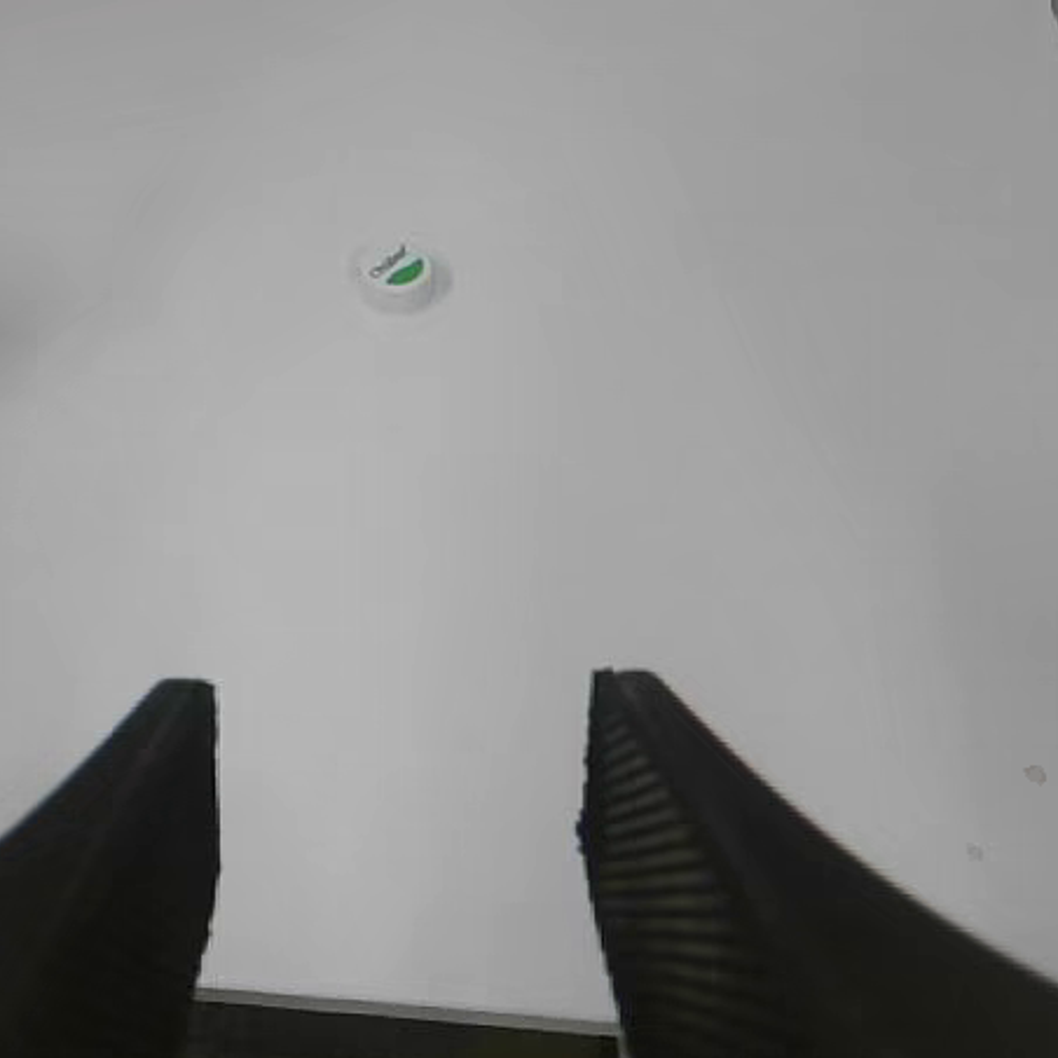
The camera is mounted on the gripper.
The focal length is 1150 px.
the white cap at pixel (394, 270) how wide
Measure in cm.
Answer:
3.1 cm
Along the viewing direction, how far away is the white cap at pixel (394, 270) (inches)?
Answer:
18.7 in
